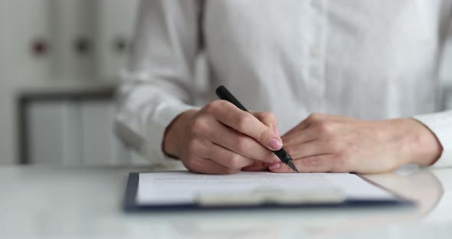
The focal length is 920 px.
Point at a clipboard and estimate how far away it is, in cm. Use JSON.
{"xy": [258, 200], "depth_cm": 68.3}
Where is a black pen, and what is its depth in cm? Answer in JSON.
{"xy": [236, 103], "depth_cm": 89.4}
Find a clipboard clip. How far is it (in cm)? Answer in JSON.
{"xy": [271, 198], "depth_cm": 68.7}
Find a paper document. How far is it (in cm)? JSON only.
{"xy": [248, 185], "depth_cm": 76.7}
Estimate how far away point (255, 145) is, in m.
0.833
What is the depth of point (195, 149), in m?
0.871
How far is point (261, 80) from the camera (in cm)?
115.6
